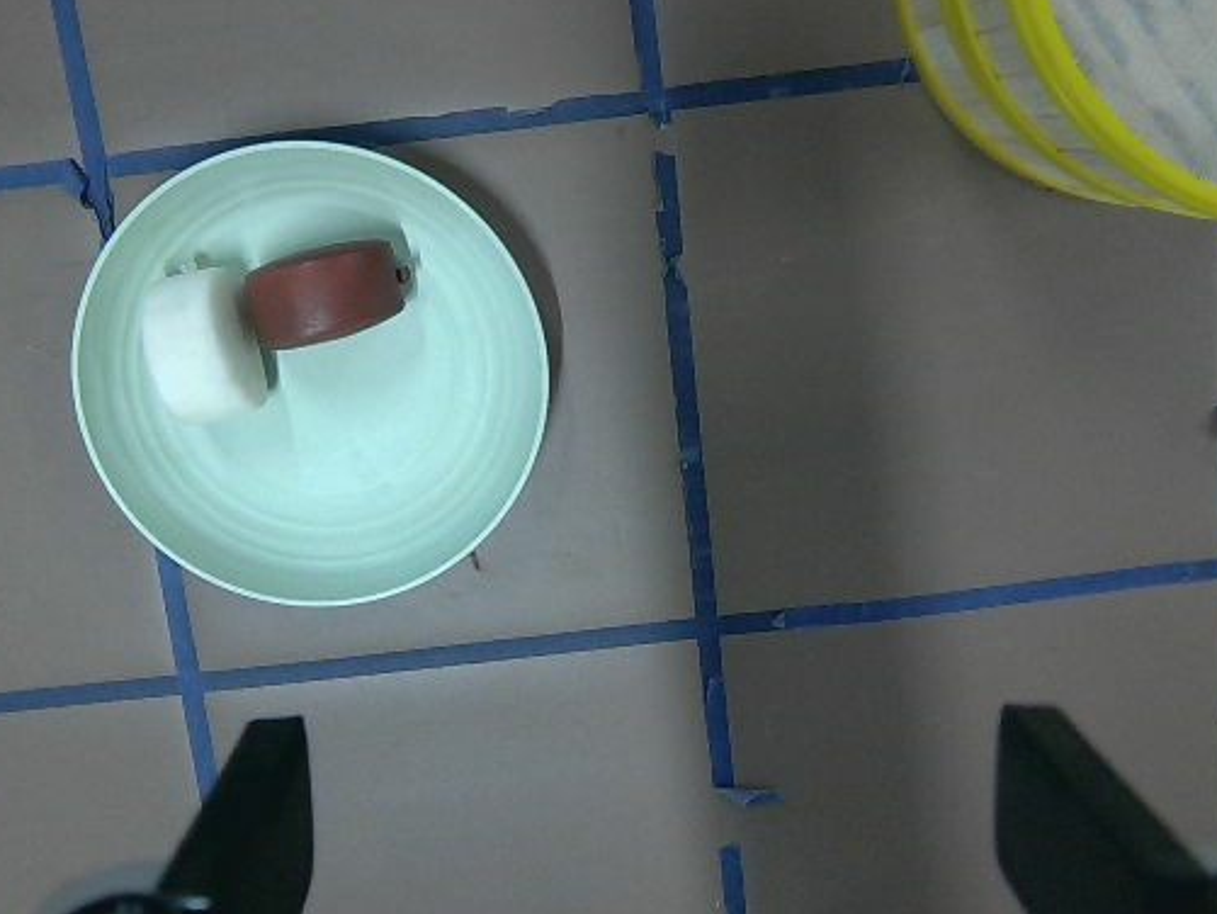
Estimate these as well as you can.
the white bun near (202, 348) or the steamer layers farther away: The white bun
viewer distance to the brown desk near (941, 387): 19.7 inches
depth at the pale green plate: 19.9 inches
the pale green plate - width: 7.9 inches
required jaw opening for the reddish-brown bun near (324, 292): 1.4 inches
true length of the reddish-brown bun near (324, 292): 2.6 inches
the reddish-brown bun near (324, 292) distance from viewpoint: 17.6 inches
